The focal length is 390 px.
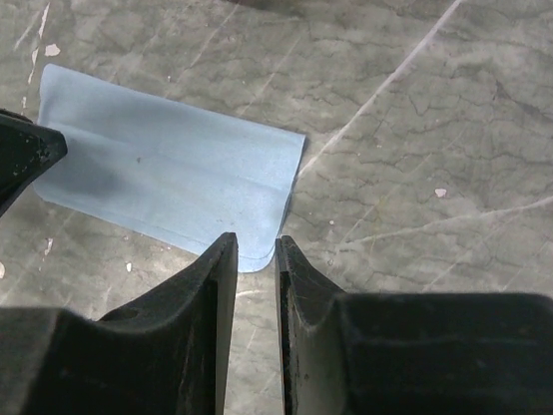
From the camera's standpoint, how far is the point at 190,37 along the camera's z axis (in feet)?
0.60

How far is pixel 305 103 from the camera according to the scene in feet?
0.57

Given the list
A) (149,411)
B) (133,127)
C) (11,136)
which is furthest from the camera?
(133,127)

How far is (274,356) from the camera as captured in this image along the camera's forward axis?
0.19 meters

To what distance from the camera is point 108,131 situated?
195mm

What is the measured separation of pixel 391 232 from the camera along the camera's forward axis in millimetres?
174

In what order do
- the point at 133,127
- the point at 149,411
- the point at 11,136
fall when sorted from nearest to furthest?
1. the point at 149,411
2. the point at 11,136
3. the point at 133,127

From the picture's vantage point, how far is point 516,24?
156 mm

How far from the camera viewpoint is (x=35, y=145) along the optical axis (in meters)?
0.17

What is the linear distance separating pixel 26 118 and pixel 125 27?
6.9cm

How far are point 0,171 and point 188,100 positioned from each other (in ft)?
0.28

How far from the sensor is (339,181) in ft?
0.58

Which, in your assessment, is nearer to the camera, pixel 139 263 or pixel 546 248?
pixel 546 248

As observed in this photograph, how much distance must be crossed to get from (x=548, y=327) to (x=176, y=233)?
0.17 metres

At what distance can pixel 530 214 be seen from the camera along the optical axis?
0.16 metres

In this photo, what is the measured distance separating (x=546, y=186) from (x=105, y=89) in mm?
205

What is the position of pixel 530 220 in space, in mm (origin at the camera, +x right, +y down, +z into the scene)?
(105, 6, 163)

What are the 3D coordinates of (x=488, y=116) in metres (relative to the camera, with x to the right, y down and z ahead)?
(0.088, -0.038, 0.162)

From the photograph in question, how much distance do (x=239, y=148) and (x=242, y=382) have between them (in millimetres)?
115

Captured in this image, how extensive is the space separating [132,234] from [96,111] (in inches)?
2.57

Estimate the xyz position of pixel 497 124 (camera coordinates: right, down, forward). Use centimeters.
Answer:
(9.1, -3.4, 16.1)

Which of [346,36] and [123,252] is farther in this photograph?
[123,252]
